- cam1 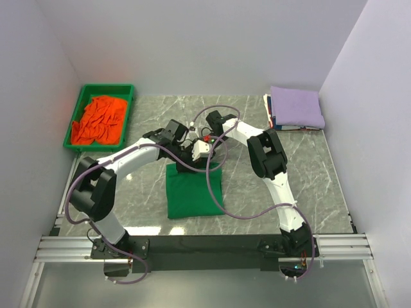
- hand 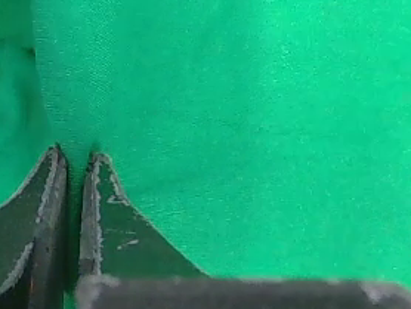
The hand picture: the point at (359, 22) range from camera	22.4 centimeters
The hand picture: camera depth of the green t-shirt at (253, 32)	21.6 centimeters
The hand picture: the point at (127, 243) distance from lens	8.8 centimeters
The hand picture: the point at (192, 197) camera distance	21.5 centimeters
